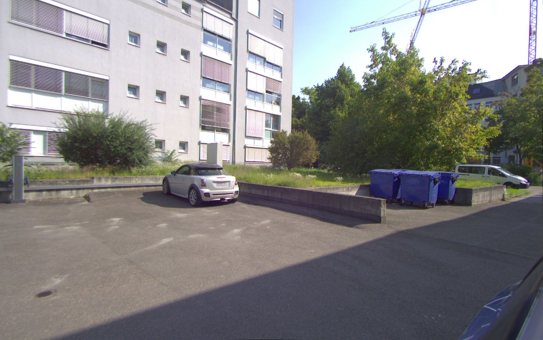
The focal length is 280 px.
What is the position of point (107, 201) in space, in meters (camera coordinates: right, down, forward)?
(-5.39, 1.12, 9.40)

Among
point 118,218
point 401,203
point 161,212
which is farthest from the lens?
point 401,203

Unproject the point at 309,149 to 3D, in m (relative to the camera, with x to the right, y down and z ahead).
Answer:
(3.09, -1.24, 20.83)

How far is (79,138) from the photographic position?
11.5m

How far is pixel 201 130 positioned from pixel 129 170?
855cm

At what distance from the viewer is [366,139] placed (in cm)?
1614

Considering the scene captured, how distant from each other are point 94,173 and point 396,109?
14.6 metres

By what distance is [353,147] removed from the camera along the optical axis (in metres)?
16.9

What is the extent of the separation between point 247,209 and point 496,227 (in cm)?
674

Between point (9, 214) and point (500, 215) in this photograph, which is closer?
point (9, 214)

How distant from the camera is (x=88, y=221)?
22.4 feet

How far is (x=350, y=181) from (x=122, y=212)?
9670 millimetres

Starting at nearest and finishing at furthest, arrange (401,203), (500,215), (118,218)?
(118,218) → (500,215) → (401,203)

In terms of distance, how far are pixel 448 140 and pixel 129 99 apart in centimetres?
1912

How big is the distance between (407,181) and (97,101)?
16283 millimetres

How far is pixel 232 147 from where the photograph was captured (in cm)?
2243

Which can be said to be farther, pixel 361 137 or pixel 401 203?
pixel 361 137

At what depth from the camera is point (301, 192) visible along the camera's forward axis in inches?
353

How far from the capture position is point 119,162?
40.0ft

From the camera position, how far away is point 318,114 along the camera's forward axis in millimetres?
34284

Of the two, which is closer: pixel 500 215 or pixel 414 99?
pixel 500 215

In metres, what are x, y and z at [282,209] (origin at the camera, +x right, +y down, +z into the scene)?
(0.46, 1.26, 8.66)

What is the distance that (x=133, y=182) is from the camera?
11798 millimetres
